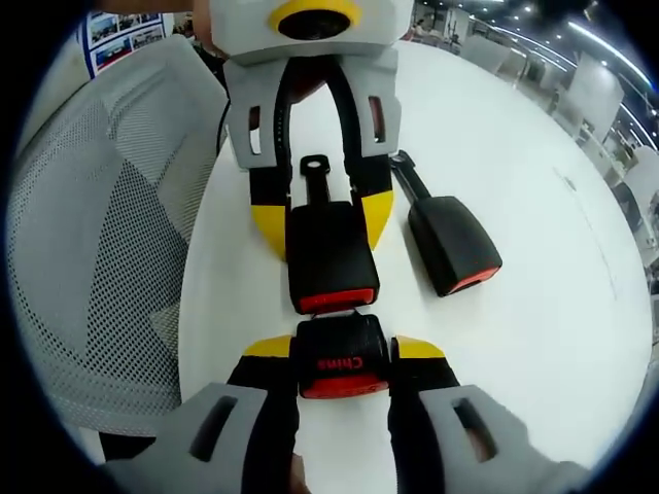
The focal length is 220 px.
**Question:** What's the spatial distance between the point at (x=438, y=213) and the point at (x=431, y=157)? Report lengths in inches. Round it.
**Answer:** approx. 5 inches

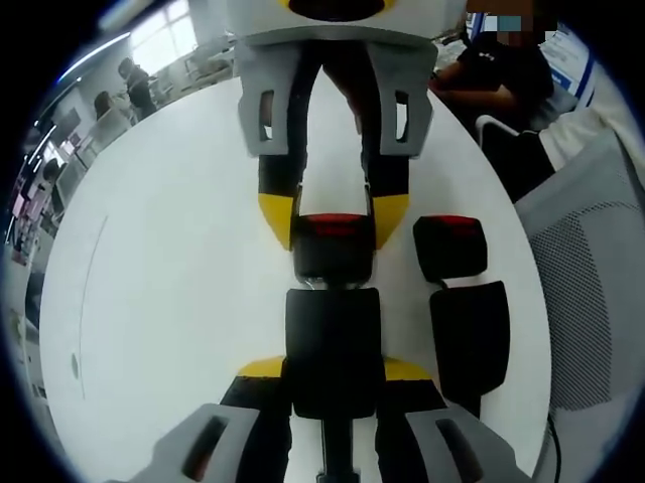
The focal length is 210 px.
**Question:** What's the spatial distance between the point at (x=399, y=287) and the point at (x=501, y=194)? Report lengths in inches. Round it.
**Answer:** approx. 7 inches

